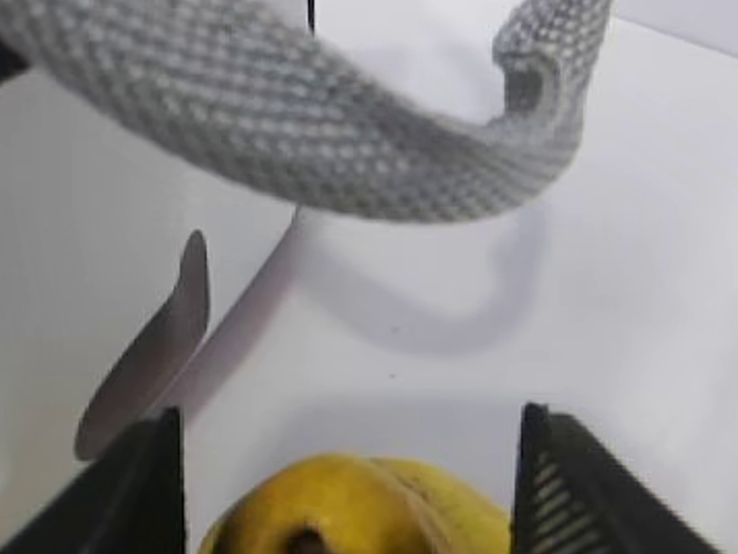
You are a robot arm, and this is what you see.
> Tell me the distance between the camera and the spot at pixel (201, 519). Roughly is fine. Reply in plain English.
As far as I can tell, the spot at pixel (201, 519) is 22cm from the camera.
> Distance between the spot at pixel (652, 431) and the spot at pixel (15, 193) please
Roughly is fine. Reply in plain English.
From the spot at pixel (652, 431) to the spot at pixel (15, 193) it is 17cm.
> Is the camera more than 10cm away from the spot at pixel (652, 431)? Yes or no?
Yes
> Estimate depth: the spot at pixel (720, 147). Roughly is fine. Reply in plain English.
In this image, the depth of the spot at pixel (720, 147) is roughly 36cm.
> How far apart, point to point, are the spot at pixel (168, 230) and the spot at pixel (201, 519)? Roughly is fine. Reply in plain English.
The distance from the spot at pixel (168, 230) to the spot at pixel (201, 519) is 7cm.
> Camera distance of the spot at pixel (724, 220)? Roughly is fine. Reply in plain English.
Looking through the camera, the spot at pixel (724, 220) is about 32cm away.
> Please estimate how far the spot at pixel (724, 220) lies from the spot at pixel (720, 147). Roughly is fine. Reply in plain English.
Going straight from the spot at pixel (724, 220) to the spot at pixel (720, 147) covers 4cm.
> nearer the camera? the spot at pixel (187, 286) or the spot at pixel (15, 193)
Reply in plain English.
Between the spot at pixel (187, 286) and the spot at pixel (15, 193), the one that comes first in depth is the spot at pixel (15, 193).
